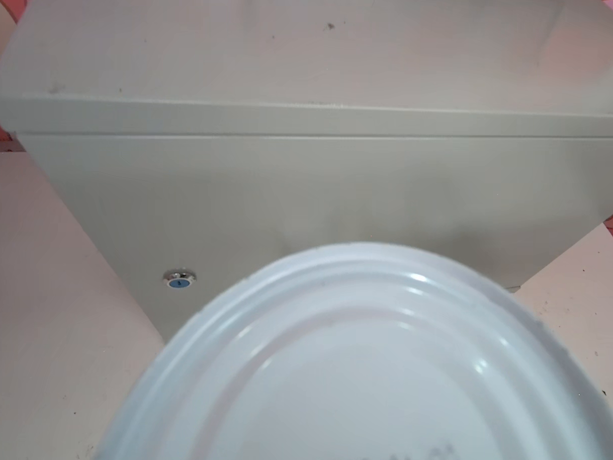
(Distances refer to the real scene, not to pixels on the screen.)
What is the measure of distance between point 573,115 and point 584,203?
16.6 centimetres

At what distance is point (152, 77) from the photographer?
0.184 m

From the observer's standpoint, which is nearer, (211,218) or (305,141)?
(305,141)

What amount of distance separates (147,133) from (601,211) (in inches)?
18.13

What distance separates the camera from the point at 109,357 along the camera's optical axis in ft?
1.472

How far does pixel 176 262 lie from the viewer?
0.977ft

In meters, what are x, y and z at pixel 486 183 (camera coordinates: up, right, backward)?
(0.038, 0.157, -0.272)

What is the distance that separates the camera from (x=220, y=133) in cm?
19.5

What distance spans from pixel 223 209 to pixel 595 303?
65.5 cm

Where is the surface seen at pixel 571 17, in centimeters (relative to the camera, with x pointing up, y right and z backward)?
(20.9, 27.9, -31.0)

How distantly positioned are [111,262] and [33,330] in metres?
0.261

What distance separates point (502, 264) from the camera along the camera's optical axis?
1.413 ft

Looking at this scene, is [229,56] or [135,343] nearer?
[229,56]

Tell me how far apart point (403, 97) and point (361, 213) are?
0.102 metres

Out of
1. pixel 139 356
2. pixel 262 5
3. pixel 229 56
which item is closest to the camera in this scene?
pixel 229 56

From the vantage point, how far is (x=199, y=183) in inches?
8.88

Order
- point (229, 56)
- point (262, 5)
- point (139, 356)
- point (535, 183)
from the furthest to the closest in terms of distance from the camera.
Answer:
point (139, 356) → point (535, 183) → point (262, 5) → point (229, 56)

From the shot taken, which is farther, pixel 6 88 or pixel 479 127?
pixel 479 127

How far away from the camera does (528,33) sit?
274 millimetres

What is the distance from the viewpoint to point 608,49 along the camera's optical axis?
282mm

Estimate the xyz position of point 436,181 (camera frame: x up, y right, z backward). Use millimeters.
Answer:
(37, 105, -258)

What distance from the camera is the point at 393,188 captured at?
0.847 feet

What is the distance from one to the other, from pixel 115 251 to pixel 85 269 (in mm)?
279
